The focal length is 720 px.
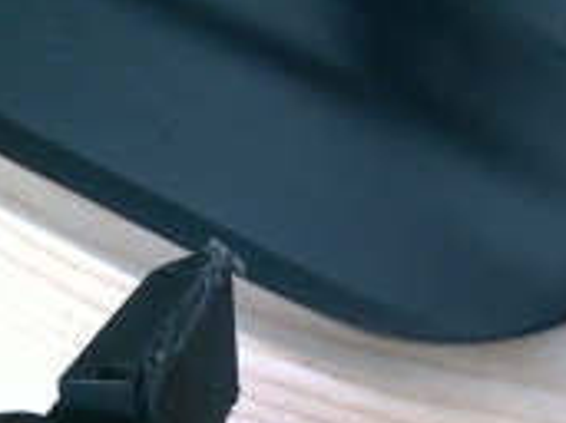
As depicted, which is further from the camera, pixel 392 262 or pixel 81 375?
pixel 392 262

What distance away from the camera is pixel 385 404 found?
0.192 meters

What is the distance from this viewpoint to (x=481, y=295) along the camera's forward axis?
0.193 meters

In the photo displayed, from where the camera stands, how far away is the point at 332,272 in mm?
201

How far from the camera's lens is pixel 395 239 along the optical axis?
0.199 meters

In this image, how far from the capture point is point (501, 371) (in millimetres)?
188

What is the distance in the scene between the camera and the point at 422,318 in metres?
0.194

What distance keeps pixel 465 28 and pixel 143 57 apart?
0.308 feet

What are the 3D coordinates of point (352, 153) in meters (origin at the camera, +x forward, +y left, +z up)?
(0.206, -0.020, 0.016)

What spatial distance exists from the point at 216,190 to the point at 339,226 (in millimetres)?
37

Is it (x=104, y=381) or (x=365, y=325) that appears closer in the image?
(x=104, y=381)

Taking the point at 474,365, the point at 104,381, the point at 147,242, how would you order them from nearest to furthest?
1. the point at 104,381
2. the point at 474,365
3. the point at 147,242

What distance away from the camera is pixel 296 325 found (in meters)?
0.200

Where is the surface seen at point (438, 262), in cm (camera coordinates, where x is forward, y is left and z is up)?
(19.6, -4.3, -1.4)

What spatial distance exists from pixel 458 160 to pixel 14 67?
13.3 centimetres

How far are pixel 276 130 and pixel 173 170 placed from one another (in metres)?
0.032

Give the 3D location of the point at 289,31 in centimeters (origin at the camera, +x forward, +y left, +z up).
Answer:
(21.7, -0.3, 5.2)

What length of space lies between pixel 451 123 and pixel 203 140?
0.071 metres

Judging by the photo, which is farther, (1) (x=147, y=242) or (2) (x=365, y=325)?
(1) (x=147, y=242)

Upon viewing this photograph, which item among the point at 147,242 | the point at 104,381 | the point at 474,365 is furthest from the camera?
the point at 147,242

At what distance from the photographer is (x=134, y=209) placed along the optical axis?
21.3 cm

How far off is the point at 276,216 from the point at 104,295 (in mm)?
54

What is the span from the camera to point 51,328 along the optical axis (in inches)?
8.33
